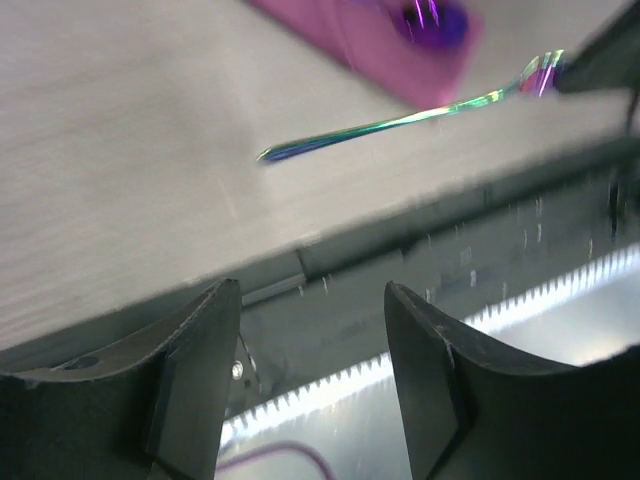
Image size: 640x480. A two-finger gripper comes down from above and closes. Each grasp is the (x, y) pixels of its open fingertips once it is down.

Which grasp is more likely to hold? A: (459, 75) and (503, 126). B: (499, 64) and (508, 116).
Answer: B

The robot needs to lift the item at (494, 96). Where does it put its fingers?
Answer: [[451, 118], [512, 85]]

